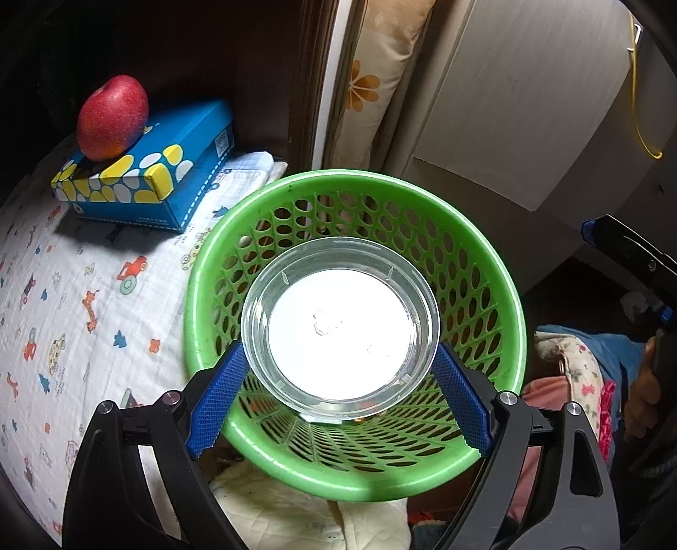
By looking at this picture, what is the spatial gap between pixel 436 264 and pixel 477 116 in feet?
1.179

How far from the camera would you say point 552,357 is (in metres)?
0.479

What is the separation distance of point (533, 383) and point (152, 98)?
0.942 m

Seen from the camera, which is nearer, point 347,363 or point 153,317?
point 347,363

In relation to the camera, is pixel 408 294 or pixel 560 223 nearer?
pixel 408 294

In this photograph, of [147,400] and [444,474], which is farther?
[147,400]

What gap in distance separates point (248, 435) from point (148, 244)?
0.219 meters

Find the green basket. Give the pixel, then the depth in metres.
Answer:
[355,478], 0.114 metres

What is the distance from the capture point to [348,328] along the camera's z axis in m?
0.129

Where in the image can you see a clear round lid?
[341, 328]

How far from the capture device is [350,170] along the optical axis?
24.0cm

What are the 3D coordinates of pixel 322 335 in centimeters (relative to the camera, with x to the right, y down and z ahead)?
(-0.9, 3.1, 12.8)

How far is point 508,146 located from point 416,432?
54.6 centimetres

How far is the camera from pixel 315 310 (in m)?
0.134

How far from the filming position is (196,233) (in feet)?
0.768

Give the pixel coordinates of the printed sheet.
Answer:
(84,296)

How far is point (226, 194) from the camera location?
26.6 centimetres

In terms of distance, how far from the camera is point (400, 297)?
0.133 m

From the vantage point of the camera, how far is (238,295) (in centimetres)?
22.0

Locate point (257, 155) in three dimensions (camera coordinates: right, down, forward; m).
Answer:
(-0.103, -0.146, 0.289)
